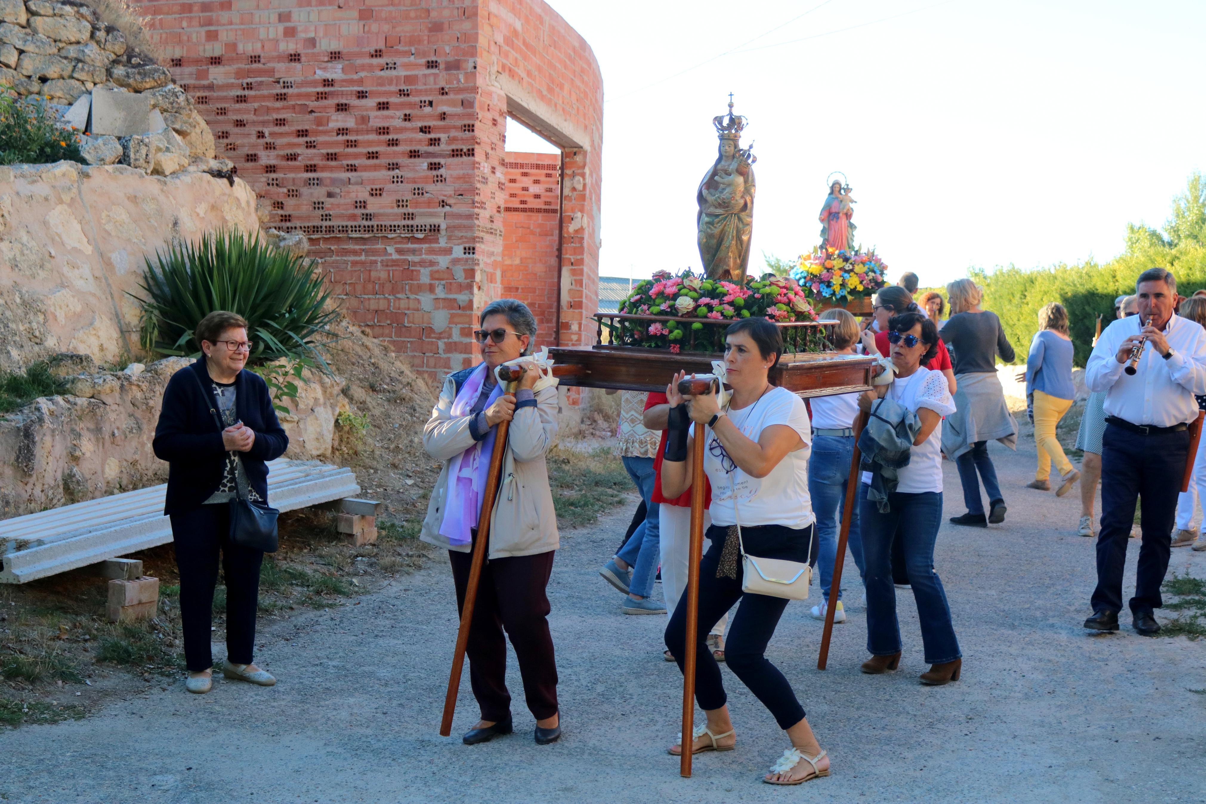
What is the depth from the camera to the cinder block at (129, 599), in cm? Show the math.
Opposite edges: (107, 599), (157, 599)
Actual size parallel to the image plane ≈ 25.5 cm
Size in the image = 157 − 107 = 50 px
Focal length ≈ 1050 px
Distance from the camera = focal length × actual size / size in the image = 1050 × 25.5 / 50 = 535.5 cm
